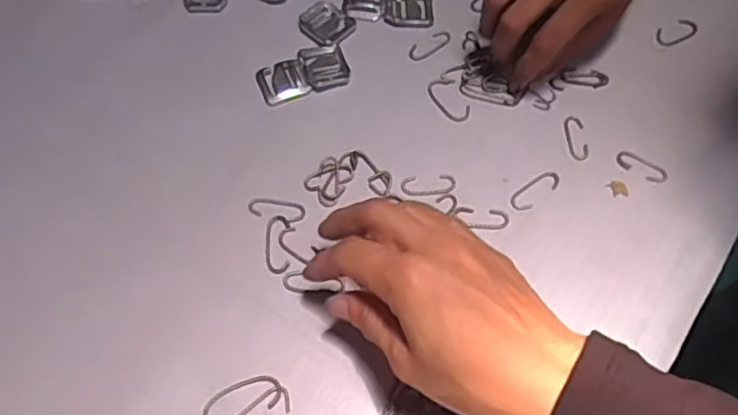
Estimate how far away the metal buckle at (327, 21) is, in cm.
44.5
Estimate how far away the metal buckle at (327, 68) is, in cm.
42.7
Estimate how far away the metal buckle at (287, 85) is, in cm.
42.4
